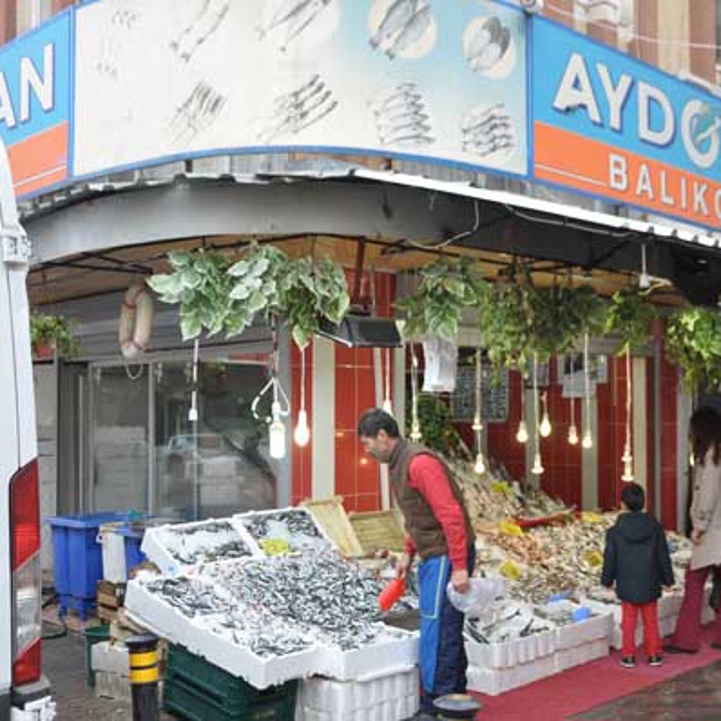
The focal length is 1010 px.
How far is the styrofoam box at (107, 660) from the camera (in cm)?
697.3
